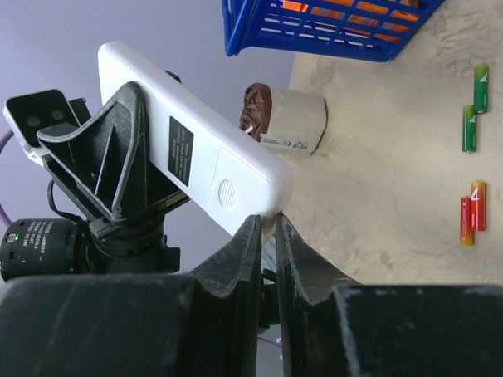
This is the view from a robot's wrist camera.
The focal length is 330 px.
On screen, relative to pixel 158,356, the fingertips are higher.
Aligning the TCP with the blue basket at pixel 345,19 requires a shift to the right.
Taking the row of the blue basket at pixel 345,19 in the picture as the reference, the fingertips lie below it.
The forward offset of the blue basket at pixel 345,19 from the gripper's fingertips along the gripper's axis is 0.266 meters.
